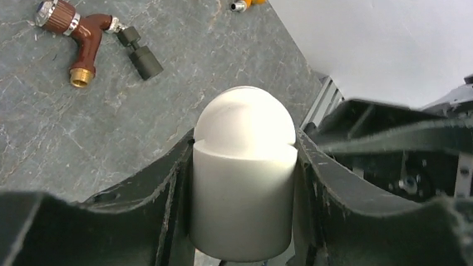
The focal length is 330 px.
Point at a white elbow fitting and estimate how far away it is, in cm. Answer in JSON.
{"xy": [243, 134], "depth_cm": 10.6}
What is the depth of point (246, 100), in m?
0.120
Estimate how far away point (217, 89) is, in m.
0.539
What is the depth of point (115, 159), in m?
0.374
